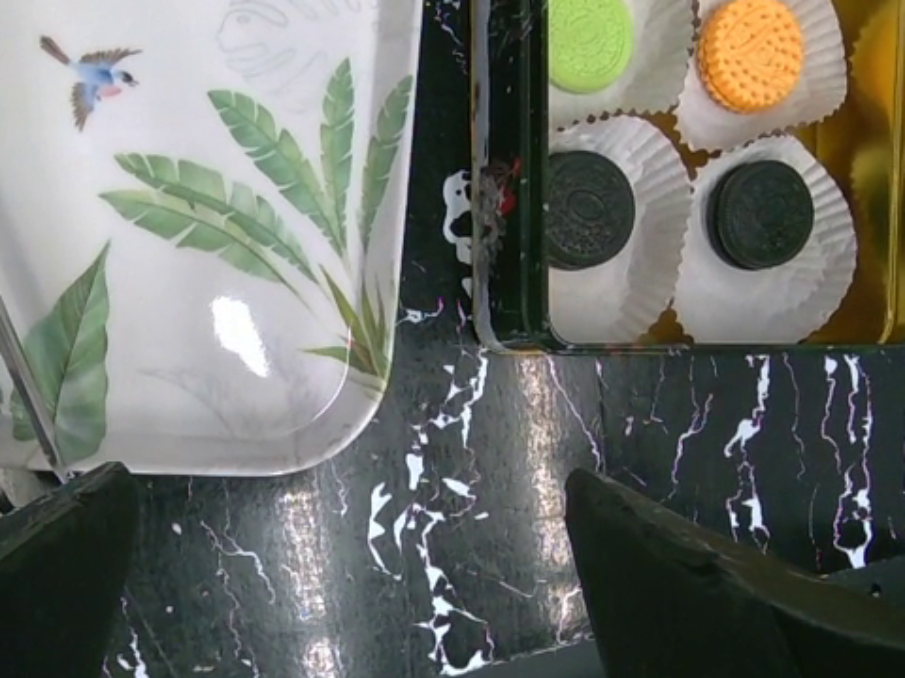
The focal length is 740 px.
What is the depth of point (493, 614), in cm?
30.4
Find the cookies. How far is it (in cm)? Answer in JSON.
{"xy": [764, 213], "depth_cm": 30.7}
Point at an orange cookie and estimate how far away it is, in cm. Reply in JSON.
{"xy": [749, 51], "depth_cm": 30.2}
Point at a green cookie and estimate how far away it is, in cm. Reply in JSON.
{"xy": [591, 34], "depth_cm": 28.7}
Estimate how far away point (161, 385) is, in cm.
25.8
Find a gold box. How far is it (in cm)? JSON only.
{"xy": [885, 162], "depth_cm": 29.8}
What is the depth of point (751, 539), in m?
0.34
